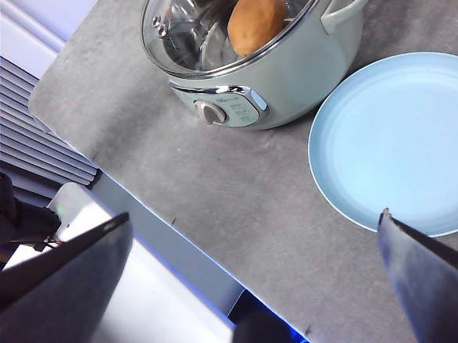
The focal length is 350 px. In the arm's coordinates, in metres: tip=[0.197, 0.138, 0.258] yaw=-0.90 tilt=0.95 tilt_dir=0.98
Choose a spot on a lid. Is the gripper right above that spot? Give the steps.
Lid: pixel (186, 42)
Going straight down, the gripper lands at: (358, 303)
Gap right in the picture ~ -0.162 m
Gap up in the picture ~ 0.311 m
Picture right, in the arm's axes = (cos(yaw), sin(yaw)) = (cos(-0.90), sin(-0.90)) = (0.622, -0.783)
Picture up, in the arm's axes = (-sin(yaw), cos(yaw)) = (0.783, 0.622)
Move = gap right * picture right + gap up * picture up = -0.162 * (0.622, -0.783) + 0.311 * (0.783, 0.622) = (0.143, 0.320) m
Goal = tip + move = (0.197, 0.138) + (0.143, 0.320) = (0.340, 0.458) m
Length of the move = sqrt(0.143**2 + 0.320**2) = 0.350 m
Lined up (within 0.02 m)? 0.350 >= 0.02, so no
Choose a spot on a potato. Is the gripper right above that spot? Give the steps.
Potato: pixel (255, 20)
Going straight down, the gripper lands at: (358, 303)
Gap right in the picture ~ -0.058 m
Gap up in the picture ~ 0.292 m
Picture right, in the arm's axes = (cos(yaw), sin(yaw)) = (cos(-0.90), sin(-0.90)) = (0.622, -0.783)
Picture up, in the arm's axes = (-sin(yaw), cos(yaw)) = (0.783, 0.622)
Move = gap right * picture right + gap up * picture up = -0.058 * (0.622, -0.783) + 0.292 * (0.783, 0.622) = (0.193, 0.227) m
Goal = tip + move = (0.197, 0.138) + (0.193, 0.227) = (0.390, 0.365) m
Length of the move = sqrt(0.193**2 + 0.227**2) = 0.298 m
Lined up (within 0.02 m)? 0.298 >= 0.02, so no
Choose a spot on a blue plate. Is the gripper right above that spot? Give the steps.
Blue plate: pixel (405, 135)
Going straight down, the gripper lands at: (358, 303)
Gap right in the picture ~ 0.073 m
Gap up in the picture ~ 0.160 m
Picture right, in the arm's axes = (cos(yaw), sin(yaw)) = (cos(-0.90), sin(-0.90)) = (0.622, -0.783)
Picture up, in the arm's axes = (-sin(yaw), cos(yaw)) = (0.783, 0.622)
Move = gap right * picture right + gap up * picture up = 0.073 * (0.622, -0.783) + 0.160 * (0.783, 0.622) = (0.171, 0.042) m
Goal = tip + move = (0.197, 0.138) + (0.171, 0.042) = (0.368, 0.180) m
Length of the move = sqrt(0.171**2 + 0.042**2) = 0.176 m
Lined up (within 0.02 m)? 0.176 >= 0.02, so no
